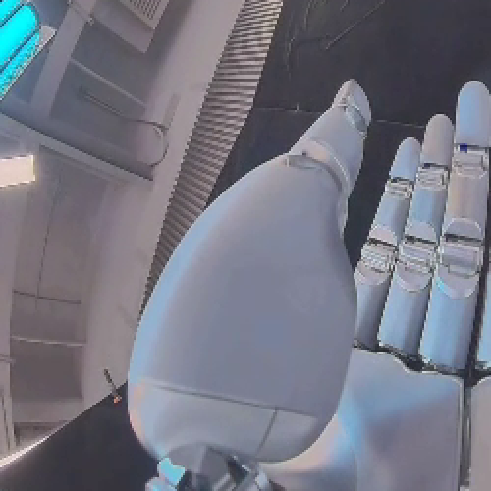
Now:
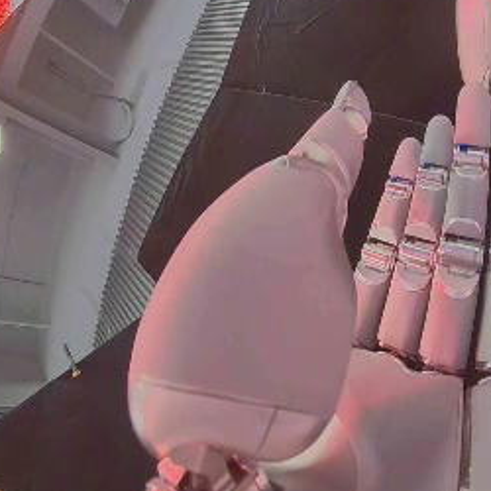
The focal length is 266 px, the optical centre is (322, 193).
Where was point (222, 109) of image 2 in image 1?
[256, 128]
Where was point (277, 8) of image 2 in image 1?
[306, 25]
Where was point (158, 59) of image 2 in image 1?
[188, 82]
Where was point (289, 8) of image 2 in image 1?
[318, 24]
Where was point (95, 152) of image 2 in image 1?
[129, 175]
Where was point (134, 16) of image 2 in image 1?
[162, 41]
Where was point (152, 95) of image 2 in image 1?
[184, 117]
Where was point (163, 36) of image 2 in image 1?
[192, 59]
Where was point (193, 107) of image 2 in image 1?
[227, 128]
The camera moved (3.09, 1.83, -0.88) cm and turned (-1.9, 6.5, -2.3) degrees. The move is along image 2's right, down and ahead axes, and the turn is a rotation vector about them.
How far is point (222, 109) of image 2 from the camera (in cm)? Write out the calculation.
Same point in image 1: (256, 128)
Lens distortion: too large to triangulate
Depth ≈ 110.2 cm
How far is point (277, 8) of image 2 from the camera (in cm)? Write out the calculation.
Same point in image 1: (306, 25)
Lens distortion: too large to triangulate
Depth ≈ 111.0 cm
